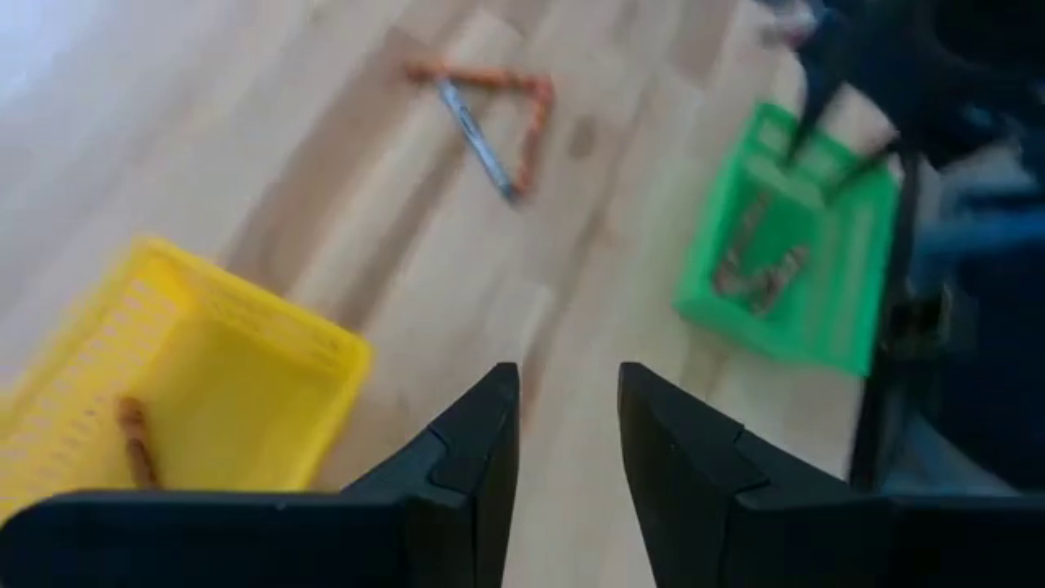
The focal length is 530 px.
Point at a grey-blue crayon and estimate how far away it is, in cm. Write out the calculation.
Position in the image: (448, 90)
Edge pixels: (440, 79), (512, 198)
Apparent span = sqrt((512 - 440)**2 + (198 - 79)**2) = 139 px
Real span ~ 9.4 cm
Distance from the camera = focal length * real span / apparent span = 530 * 9.4 / 139 = 35.8 cm
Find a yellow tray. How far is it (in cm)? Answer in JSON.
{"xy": [240, 369], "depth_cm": 26.9}
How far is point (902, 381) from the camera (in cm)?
35.2
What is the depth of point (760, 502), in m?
0.056
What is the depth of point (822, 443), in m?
0.348
